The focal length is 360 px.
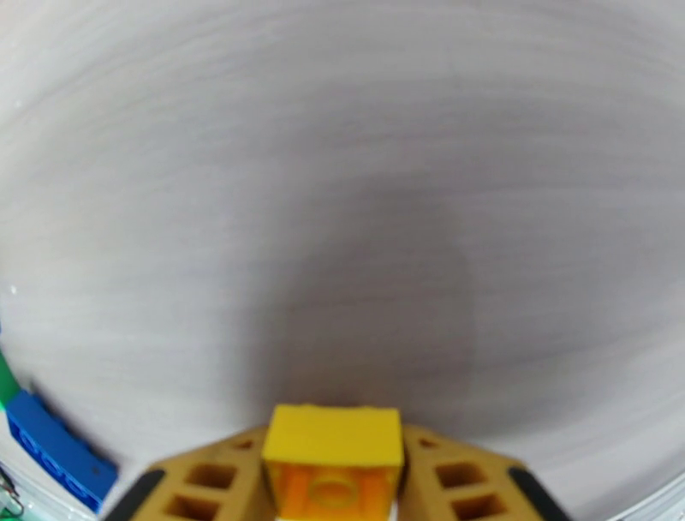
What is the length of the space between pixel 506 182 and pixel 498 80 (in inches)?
0.89

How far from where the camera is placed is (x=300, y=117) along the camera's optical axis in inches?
2.71

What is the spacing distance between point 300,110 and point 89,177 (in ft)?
0.199

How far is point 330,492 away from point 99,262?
0.085 metres

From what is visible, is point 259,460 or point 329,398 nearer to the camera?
point 259,460

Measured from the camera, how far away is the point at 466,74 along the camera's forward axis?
0.206 ft

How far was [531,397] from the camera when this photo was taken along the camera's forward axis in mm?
86

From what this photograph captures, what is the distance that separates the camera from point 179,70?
6.6 cm

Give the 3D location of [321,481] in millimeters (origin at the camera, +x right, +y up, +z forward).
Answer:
(-4, -48, 67)

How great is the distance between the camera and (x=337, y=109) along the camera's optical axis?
6.8 cm

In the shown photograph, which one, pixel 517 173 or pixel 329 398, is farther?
pixel 329 398

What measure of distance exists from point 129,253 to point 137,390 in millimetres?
49

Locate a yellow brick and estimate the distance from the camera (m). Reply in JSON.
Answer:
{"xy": [332, 437], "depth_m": 0.073}

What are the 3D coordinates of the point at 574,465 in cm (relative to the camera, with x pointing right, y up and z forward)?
(9.2, -7.9, 9.7)

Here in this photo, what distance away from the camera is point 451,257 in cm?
7.5

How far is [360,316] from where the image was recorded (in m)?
0.082

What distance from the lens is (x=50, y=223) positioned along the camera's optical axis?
8.1cm
